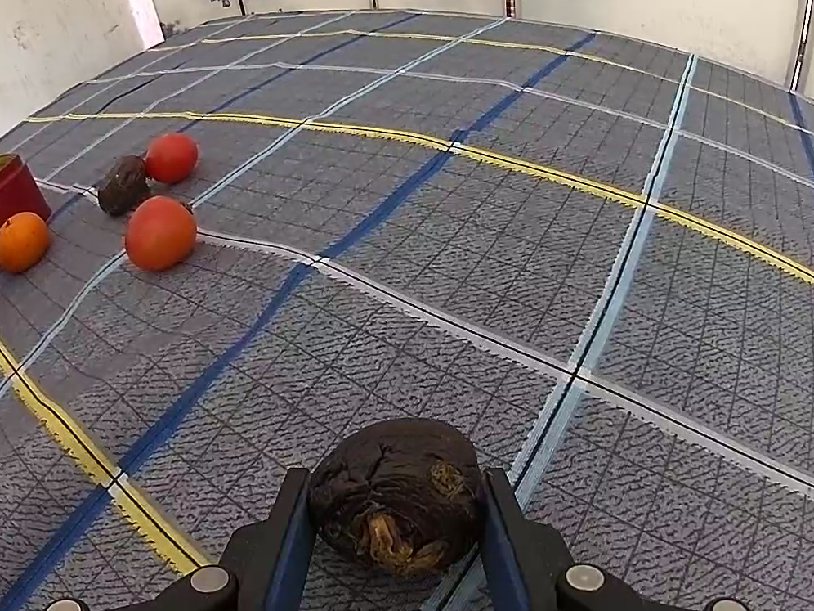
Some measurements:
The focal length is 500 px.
1.7 cm of clearance, enough for the dark wrinkled fruit? Write 1 for yes and 0 for no. Answer: 0
Quick check: how far is the table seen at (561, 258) from the dark wrinkled fruit seen at (396, 506)? Answer: Estimated: 12.7 cm.
How far from the camera would you say the dark wrinkled fruit is? Answer: I'd estimate 9.7 cm.
